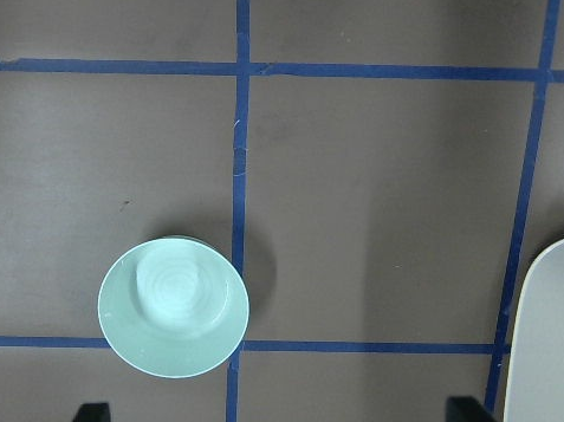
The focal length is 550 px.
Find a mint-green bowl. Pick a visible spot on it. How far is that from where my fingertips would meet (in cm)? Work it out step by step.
Where the fingertips would meet: at (274, 411), depth: about 16.0 cm
Mint-green bowl: at (173, 299), depth: about 47.2 cm
Ahead = object depth - fingertip depth = 47.2 - 16.0 = 31.2 cm
Right of the fingertips: about -6.4 cm
Down from the fingertips: about 1.6 cm
Total distance = sqrt(ahead^2 + right^2 + down^2) = sqrt(31.2^2 + (-6.4)^2 + 1.6^2) = 31.9 cm
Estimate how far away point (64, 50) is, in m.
0.421
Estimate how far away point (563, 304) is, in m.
0.466
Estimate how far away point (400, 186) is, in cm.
45.0
